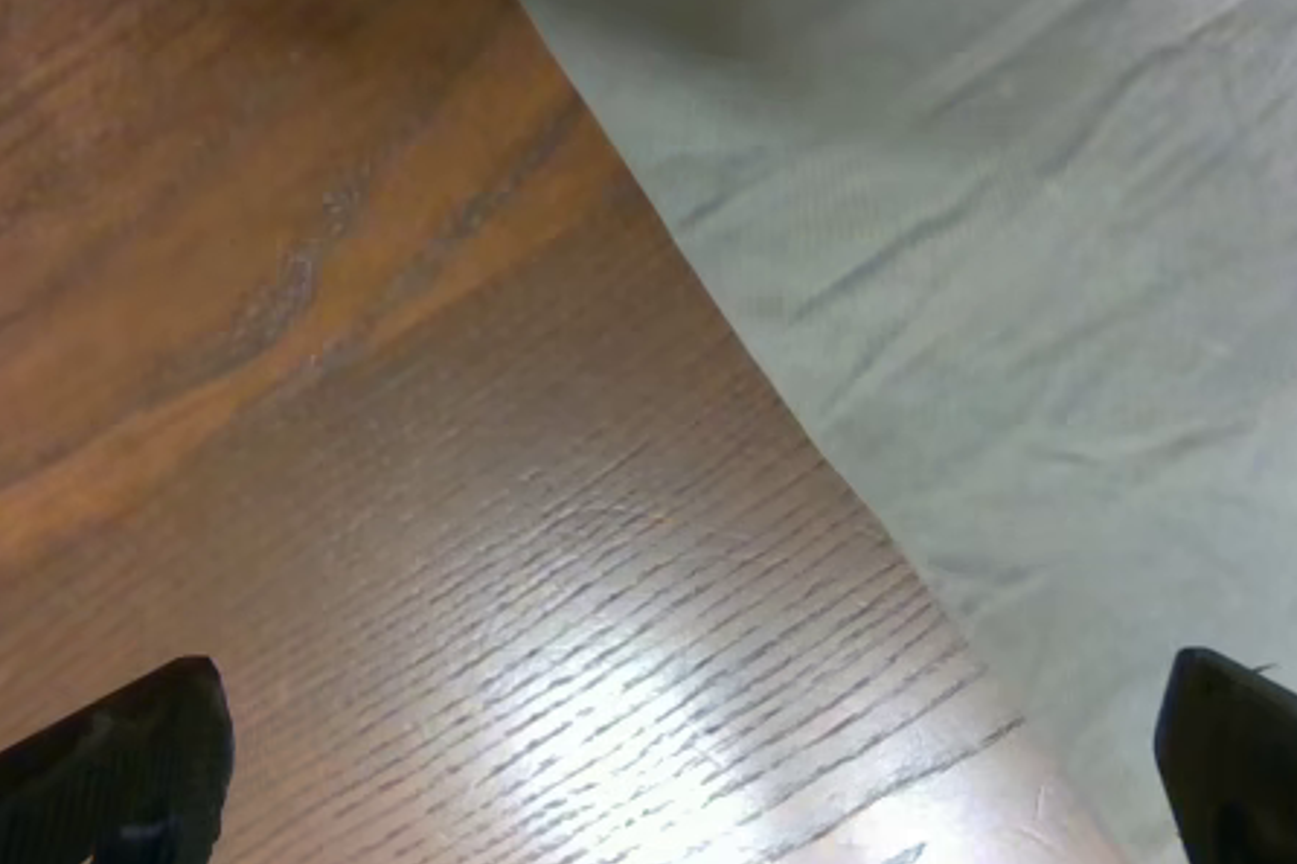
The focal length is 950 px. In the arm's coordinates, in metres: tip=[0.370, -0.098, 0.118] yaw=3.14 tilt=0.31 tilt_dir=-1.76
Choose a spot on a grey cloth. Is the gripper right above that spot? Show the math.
Grey cloth: pixel (1123, 152)
Spot straight below the gripper: (658, 470)
Error right in the picture ~ 0.094 m
Error up in the picture ~ 0.070 m
Picture right, in the arm's axes = (cos(yaw), sin(yaw)) = (cos(3.14), sin(3.14)) = (-1.000, 0.002)
Picture up, in the arm's axes = (-sin(yaw), cos(yaw)) = (-0.002, -1.000)
Move = error right * picture right + error up * picture up = 0.094 * (-1.000, 0.002) + 0.070 * (-0.002, -1.000) = (-0.094, -0.070) m
Goal = tip + move = (0.370, -0.098) + (-0.094, -0.070) = (0.276, -0.168) m
Length of the move = sqrt((-0.094)**2 + (-0.070)**2) = 0.117 m
Lined up (within 0.02 m)? 0.117 >= 0.02, so no
